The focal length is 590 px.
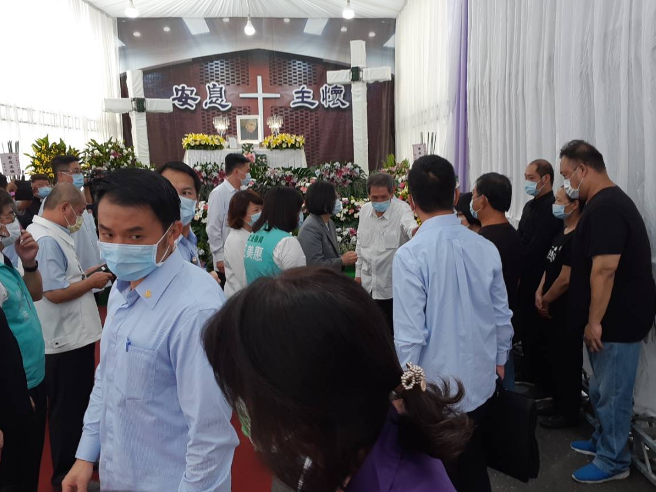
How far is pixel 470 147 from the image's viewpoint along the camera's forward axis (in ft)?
22.4

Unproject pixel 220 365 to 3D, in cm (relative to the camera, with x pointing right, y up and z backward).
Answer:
(-15, -17, -85)

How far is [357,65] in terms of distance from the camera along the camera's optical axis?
1149 cm

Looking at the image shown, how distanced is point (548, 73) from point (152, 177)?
384 cm

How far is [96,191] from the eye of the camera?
1.59m

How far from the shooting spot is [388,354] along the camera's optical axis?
32.0 inches

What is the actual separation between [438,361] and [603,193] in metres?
1.27

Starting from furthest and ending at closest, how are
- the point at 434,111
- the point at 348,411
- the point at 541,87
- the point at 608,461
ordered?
the point at 434,111 > the point at 541,87 > the point at 608,461 > the point at 348,411

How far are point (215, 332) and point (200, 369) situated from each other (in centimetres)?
57

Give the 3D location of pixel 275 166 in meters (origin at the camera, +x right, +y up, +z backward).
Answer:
(-0.86, 1.31, -9.97)

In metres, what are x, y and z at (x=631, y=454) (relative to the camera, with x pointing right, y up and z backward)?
(1.59, -1.09, -2.98)

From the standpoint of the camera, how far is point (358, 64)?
37.8 ft

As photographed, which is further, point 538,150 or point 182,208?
point 538,150

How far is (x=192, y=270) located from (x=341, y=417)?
36.5 inches

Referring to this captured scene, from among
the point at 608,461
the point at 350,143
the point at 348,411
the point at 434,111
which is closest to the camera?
the point at 348,411

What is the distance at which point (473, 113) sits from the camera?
6690mm

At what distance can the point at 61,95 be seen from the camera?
1084cm

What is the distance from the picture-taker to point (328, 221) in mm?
4460

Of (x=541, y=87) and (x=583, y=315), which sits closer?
(x=583, y=315)

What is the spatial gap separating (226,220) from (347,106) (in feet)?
29.8

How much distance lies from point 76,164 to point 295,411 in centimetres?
512

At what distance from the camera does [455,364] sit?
2225 mm
